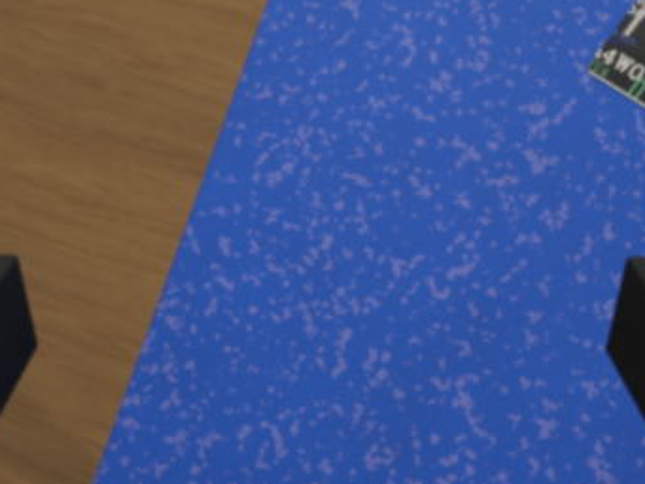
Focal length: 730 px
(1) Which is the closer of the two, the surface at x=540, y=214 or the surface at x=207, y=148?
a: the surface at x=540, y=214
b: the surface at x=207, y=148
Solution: a
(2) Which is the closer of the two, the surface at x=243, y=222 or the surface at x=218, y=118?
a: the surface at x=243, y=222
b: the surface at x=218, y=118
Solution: a
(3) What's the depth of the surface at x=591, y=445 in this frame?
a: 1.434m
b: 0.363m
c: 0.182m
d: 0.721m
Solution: b
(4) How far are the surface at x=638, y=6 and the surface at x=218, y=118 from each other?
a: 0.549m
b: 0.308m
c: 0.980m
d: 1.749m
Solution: c
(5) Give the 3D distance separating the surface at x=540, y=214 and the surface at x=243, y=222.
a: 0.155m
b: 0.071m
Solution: a
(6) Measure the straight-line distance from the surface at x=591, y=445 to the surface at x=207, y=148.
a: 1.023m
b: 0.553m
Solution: a
